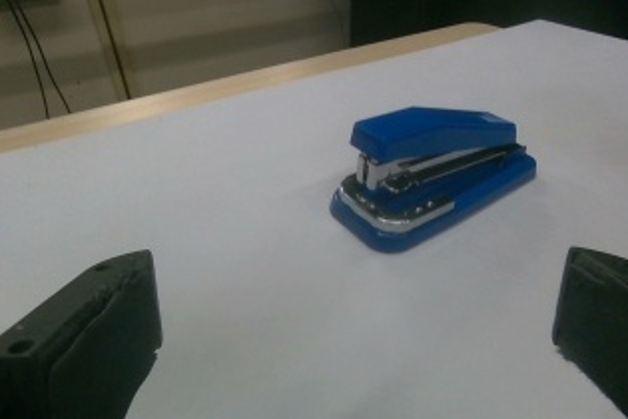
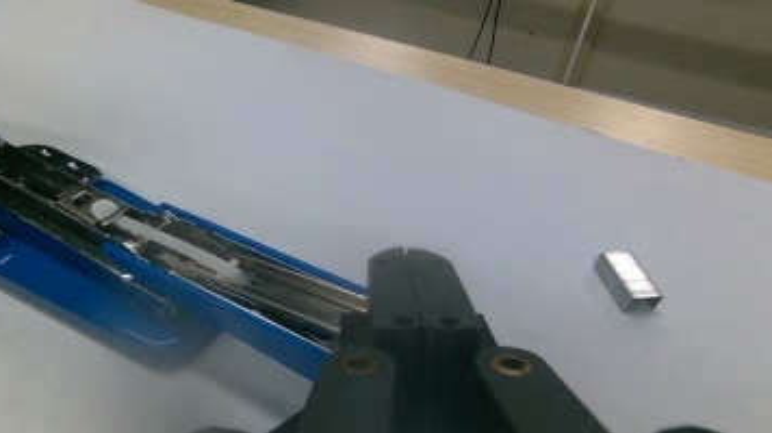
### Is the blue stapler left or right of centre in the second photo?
left

